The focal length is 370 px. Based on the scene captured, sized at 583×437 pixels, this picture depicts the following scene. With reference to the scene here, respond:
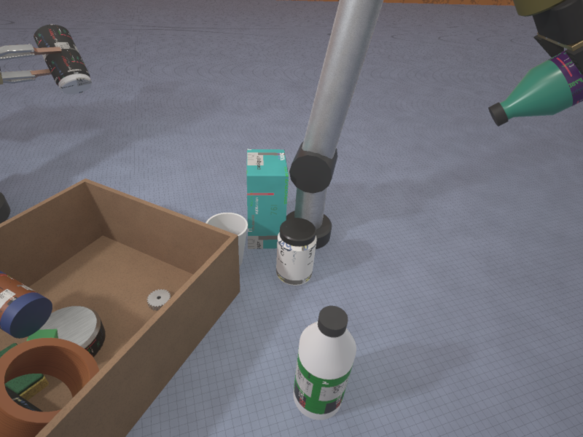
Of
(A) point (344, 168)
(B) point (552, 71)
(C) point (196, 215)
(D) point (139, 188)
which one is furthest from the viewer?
(A) point (344, 168)

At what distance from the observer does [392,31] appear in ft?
8.061

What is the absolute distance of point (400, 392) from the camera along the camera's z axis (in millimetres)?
479

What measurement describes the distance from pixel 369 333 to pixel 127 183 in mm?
612

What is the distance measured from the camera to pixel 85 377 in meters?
0.404

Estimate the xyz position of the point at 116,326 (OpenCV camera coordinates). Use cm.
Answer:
(-25.2, 15.6, 52.8)

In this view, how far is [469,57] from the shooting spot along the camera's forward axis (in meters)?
1.990

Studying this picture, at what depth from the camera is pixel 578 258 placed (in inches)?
28.10

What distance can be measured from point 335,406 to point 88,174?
29.10 inches

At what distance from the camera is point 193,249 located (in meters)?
0.577

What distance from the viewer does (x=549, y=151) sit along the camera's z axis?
43.09 inches

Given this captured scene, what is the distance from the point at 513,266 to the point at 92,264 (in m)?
0.753

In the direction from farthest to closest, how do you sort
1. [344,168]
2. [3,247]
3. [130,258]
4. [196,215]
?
[344,168], [196,215], [130,258], [3,247]

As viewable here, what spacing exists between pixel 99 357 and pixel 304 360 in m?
0.289

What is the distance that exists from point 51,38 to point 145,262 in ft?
2.011

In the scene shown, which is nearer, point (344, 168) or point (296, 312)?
point (296, 312)

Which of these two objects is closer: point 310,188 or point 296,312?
point 296,312

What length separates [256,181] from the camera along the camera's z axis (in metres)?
0.590

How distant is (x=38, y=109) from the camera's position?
1.117m

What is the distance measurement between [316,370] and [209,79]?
1314mm

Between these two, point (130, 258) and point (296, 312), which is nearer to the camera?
point (296, 312)

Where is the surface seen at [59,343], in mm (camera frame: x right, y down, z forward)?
(-257, 139, 407)

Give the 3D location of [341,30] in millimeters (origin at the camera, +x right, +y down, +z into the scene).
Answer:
(64, -242, 473)
